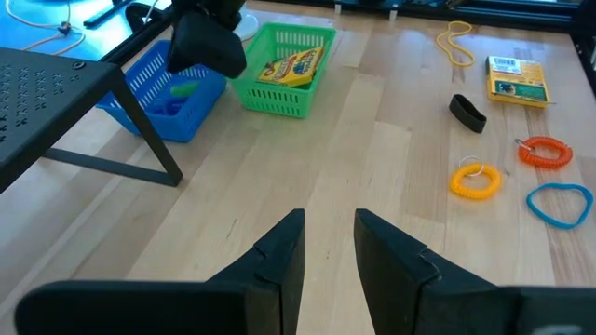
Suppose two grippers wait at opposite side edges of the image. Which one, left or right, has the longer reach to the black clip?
left
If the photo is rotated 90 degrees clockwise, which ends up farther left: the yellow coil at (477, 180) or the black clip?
the yellow coil
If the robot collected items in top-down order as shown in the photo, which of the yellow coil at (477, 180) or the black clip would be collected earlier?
the black clip
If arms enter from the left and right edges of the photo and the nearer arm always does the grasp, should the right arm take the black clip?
yes
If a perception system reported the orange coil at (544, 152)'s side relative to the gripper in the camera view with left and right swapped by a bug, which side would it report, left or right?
left
